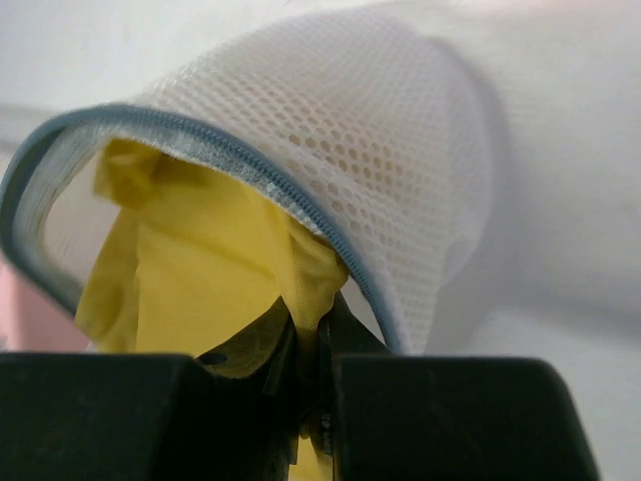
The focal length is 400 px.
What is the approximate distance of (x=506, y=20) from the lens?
0.536 ft

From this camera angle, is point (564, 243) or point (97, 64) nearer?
point (564, 243)

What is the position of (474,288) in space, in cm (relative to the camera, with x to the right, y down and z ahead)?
(7.0, 2.4, 18.9)

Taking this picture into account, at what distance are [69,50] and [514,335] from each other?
42.2 cm

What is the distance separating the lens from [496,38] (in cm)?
16.7

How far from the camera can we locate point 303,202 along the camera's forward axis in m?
0.099

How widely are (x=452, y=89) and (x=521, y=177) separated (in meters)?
0.049

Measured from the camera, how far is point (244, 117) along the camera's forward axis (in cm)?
10.1

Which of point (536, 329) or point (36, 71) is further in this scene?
point (36, 71)

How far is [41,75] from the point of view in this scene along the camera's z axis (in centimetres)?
38.7

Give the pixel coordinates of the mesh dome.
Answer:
(401,170)

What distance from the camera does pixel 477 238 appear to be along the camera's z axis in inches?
7.21

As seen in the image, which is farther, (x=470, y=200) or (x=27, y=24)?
(x=27, y=24)

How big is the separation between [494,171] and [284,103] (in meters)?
0.110

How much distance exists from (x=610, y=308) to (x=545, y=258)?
3.1 cm

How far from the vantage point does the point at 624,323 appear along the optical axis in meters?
0.158

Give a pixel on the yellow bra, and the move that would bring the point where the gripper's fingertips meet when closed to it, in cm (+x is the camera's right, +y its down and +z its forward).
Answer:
(200, 271), offset (-5.4, -0.3, 3.3)

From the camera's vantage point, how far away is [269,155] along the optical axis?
0.321 feet

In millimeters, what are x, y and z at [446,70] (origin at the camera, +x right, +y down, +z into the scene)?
(53, -75, 174)
